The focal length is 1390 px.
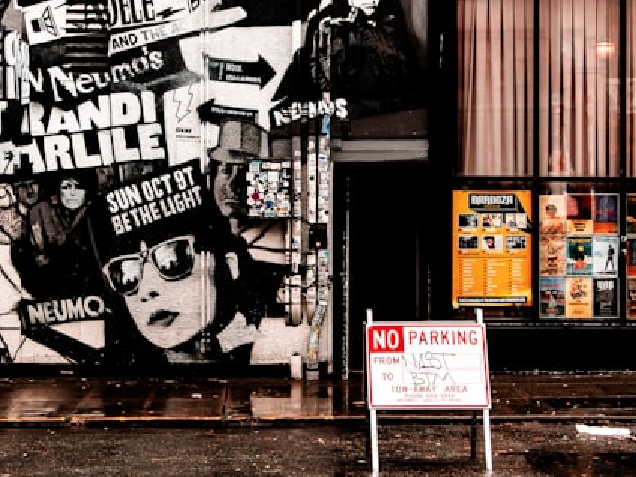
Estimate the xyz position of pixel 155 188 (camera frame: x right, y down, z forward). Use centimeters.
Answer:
(-201, -62, 1716)

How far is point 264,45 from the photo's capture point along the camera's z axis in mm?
17215

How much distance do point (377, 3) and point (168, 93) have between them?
2.82 m

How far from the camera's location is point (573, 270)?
17738 millimetres

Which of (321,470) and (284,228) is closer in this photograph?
(321,470)

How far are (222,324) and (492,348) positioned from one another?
3.38 meters

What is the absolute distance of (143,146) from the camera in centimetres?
1717

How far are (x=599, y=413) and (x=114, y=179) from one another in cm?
650

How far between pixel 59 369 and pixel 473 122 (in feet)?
19.8

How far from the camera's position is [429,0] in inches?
684

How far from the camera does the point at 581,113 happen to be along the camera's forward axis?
17771mm

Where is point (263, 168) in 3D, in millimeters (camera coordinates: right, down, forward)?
(-674, -857, 17093)

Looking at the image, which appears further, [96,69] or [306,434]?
[96,69]

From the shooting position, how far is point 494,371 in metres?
17.6

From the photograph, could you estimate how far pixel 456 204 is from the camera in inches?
693

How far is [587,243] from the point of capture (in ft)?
58.3

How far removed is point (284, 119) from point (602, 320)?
186 inches

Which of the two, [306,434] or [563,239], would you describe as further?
[563,239]

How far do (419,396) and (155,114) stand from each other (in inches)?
262

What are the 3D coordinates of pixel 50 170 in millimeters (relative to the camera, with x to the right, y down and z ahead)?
(-3319, -845, 17143)

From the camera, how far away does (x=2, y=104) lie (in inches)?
673
